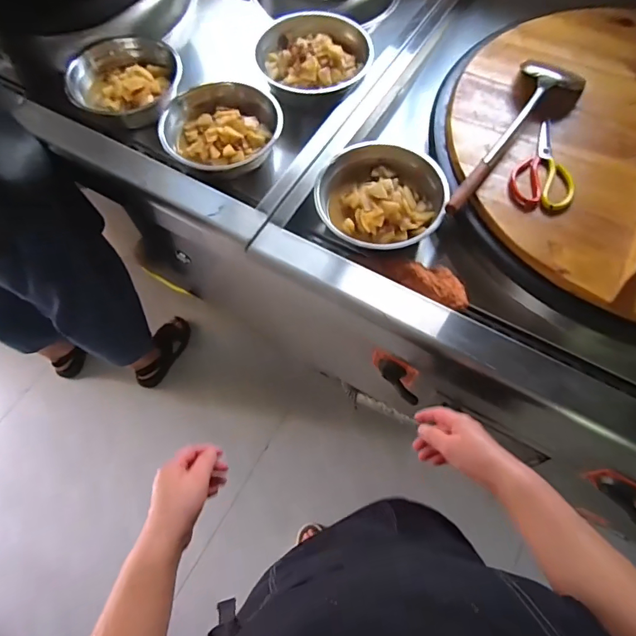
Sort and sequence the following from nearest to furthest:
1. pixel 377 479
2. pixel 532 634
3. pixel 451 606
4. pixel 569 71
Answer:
1. pixel 532 634
2. pixel 451 606
3. pixel 569 71
4. pixel 377 479

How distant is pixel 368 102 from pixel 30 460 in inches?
54.64

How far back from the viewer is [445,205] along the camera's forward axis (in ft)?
2.487

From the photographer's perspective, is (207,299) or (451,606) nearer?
(451,606)

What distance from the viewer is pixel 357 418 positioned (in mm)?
1424

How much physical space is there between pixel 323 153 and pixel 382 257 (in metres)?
0.230

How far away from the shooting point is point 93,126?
0.962 meters

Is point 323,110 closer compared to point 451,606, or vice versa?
point 451,606

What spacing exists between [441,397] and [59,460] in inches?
46.68

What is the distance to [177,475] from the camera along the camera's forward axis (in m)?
0.459

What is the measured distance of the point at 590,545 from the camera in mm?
402

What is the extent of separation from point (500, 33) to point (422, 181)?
0.406 metres

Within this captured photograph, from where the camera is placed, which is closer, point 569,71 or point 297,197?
point 297,197

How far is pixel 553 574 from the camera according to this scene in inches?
16.37

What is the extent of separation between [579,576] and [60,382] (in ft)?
4.871

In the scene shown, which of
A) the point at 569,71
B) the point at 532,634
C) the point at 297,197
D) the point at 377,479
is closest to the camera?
the point at 532,634

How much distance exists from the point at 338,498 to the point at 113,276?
0.928 meters

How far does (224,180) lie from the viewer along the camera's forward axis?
0.905m

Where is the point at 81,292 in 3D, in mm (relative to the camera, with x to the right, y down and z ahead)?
(-504, -53, 938)

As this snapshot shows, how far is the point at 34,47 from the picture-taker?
1.040 meters

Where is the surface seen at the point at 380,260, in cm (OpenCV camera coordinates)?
(11.1, -10.1, 77.1)

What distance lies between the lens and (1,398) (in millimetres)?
1966

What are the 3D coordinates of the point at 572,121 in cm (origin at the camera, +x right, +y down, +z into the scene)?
(50.2, -38.6, 86.3)
